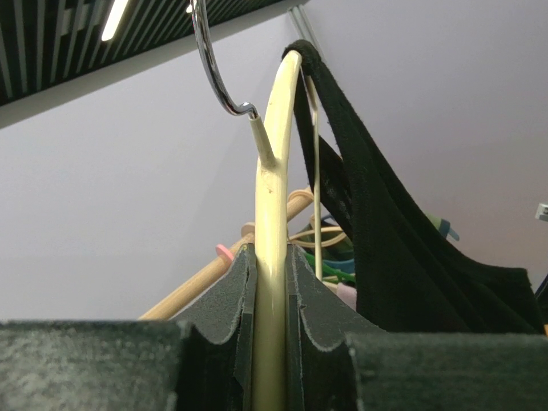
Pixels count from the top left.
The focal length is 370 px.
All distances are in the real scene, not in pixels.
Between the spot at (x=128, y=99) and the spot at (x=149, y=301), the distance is 0.448 m.
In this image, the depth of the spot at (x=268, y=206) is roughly 0.140 m.
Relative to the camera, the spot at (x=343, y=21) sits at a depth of 1.005 m.
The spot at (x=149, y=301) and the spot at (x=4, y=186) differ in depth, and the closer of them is the spot at (x=4, y=186).
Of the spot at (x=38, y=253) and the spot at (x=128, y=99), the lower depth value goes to the spot at (x=38, y=253).
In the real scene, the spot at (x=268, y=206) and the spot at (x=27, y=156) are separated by 0.740 m, point to point.
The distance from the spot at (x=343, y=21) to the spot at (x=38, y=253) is 0.922 m.
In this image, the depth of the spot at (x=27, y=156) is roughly 0.703 m.
